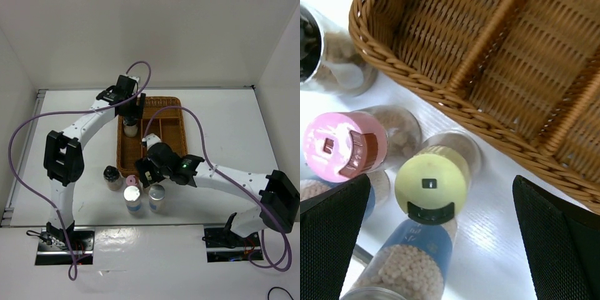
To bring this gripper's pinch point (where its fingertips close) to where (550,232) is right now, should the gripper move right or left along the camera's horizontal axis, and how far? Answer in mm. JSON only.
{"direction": "right", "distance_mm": 43}

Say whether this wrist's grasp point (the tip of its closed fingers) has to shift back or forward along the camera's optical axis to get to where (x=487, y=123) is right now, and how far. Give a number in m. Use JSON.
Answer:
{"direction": "forward", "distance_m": 0.041}

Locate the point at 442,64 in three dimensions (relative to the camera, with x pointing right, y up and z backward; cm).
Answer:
(-0.8, 8.3, -23.7)

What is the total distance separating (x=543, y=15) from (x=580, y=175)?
0.151m

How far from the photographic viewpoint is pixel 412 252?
0.173 m

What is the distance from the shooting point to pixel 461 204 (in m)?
0.153

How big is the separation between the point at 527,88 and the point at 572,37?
59 millimetres

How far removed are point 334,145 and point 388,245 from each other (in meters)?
0.085

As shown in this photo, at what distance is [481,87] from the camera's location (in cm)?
23.6

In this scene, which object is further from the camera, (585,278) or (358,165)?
(358,165)

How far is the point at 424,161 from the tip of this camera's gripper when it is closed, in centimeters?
1.5

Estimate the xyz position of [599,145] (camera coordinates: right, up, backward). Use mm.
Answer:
(139, 4, -226)

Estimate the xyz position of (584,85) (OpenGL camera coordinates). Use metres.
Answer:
(0.101, 0.048, -0.181)

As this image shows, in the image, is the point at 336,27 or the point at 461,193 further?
the point at 336,27

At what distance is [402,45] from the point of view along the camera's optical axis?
0.239 m

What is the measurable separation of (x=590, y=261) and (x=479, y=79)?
0.196m

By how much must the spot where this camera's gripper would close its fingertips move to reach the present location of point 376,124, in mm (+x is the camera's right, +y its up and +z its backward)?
(-47, 36, -27)

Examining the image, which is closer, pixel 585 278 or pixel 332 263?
pixel 585 278

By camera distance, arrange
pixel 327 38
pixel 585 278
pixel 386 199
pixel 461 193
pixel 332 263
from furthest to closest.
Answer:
pixel 386 199
pixel 327 38
pixel 461 193
pixel 332 263
pixel 585 278

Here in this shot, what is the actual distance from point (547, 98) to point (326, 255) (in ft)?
0.693

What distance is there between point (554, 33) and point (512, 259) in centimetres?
22.9

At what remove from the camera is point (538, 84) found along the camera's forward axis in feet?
0.748

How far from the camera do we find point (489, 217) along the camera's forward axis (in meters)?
0.260

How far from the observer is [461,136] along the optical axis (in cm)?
23.3

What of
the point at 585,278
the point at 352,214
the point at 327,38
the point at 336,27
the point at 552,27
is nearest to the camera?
the point at 585,278

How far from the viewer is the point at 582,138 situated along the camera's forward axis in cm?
22.7

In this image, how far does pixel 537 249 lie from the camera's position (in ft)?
0.343
